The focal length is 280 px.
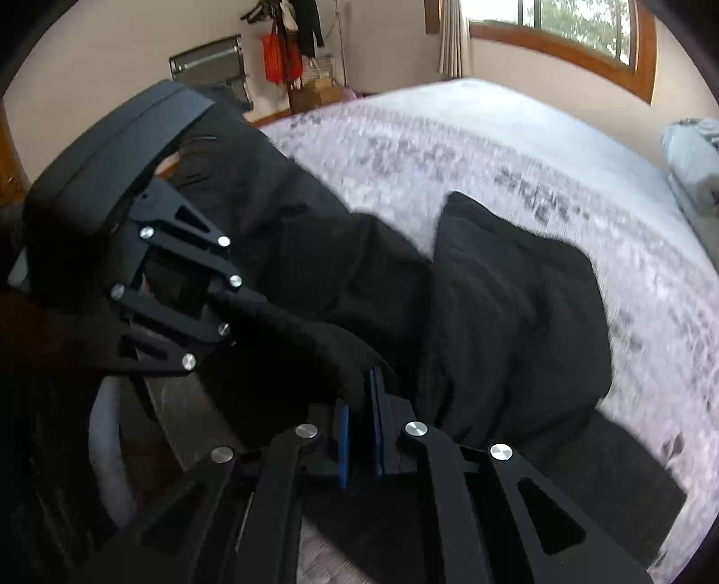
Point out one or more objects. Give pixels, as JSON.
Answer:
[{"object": "wood-framed window", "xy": [561, 27]}, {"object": "clothes rack", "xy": [287, 49]}, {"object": "curtain", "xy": [454, 35]}]

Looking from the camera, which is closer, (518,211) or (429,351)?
(429,351)

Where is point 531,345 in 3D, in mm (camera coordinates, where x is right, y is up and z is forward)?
(140, -31, 193)

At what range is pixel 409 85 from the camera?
5.644 ft

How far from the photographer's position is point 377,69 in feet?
5.729

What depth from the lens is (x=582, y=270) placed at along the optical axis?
0.248 metres

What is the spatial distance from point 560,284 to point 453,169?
11.87 inches

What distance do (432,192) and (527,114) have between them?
0.888 meters

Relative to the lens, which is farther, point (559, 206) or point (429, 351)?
point (559, 206)

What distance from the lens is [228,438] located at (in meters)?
0.192

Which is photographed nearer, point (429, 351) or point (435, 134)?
point (429, 351)

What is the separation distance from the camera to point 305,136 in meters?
0.557

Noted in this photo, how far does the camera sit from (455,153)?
1.569ft

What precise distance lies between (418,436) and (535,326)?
0.616ft

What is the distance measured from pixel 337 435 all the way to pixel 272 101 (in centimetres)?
250.4

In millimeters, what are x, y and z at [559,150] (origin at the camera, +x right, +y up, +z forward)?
(581, 455, 549)

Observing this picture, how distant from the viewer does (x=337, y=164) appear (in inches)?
17.31

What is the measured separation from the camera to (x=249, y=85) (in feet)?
4.828
